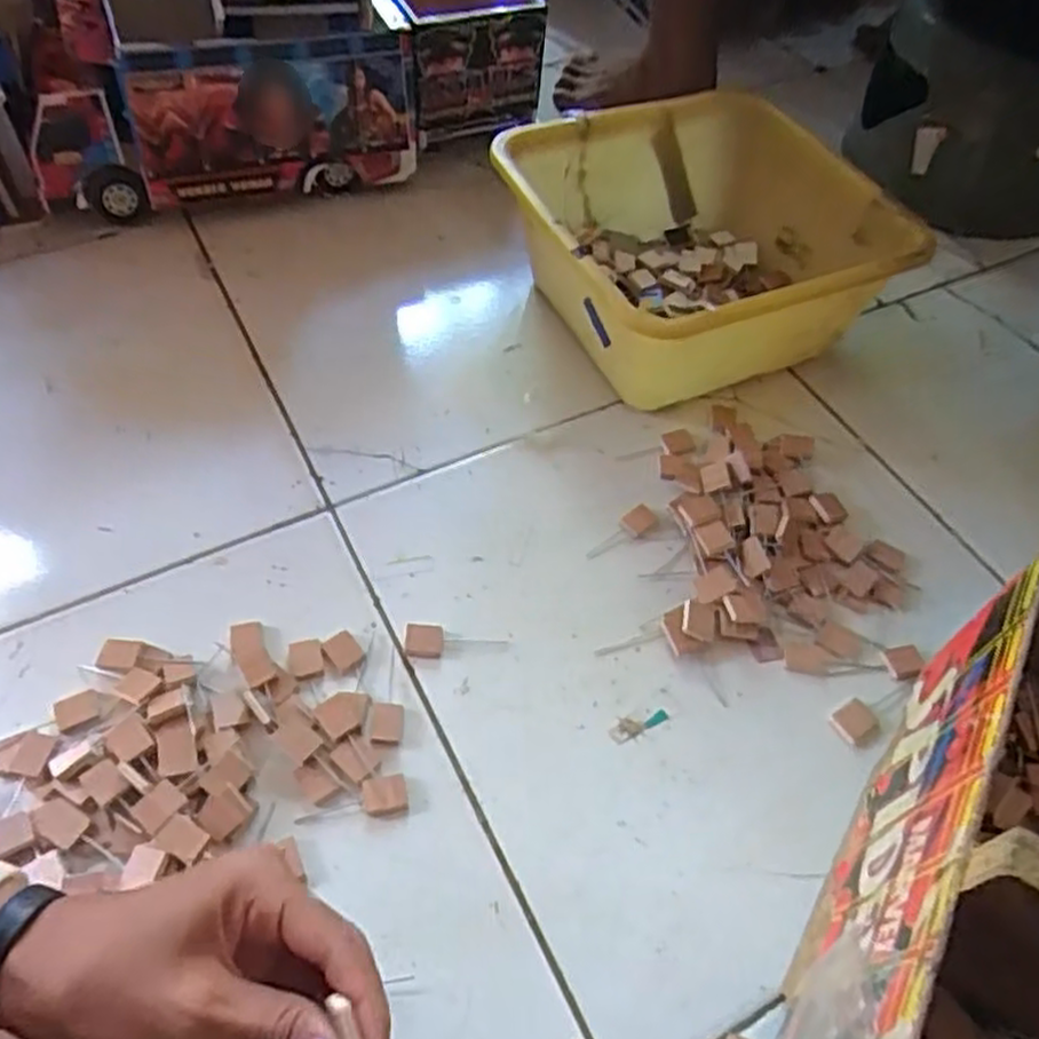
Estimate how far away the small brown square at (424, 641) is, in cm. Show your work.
Opposite edges: (403, 641), (444, 641)
True span ≈ 2.6 cm
Span in the image = 444 - 403 = 41 px
Focal length ≈ 830 px
Distance = focal length × true span / span in the image = 830 × 2.6 / 41 = 52.6 cm
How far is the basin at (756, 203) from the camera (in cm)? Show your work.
Opposite edges: (539, 292), (876, 184)
True span ≈ 29.6 cm
Span in the image = √((876 - 539)² + (292 - 184)²) = 354 px
Distance = focal length × true span / span in the image = 830 × 29.6 / 354 = 69.4 cm
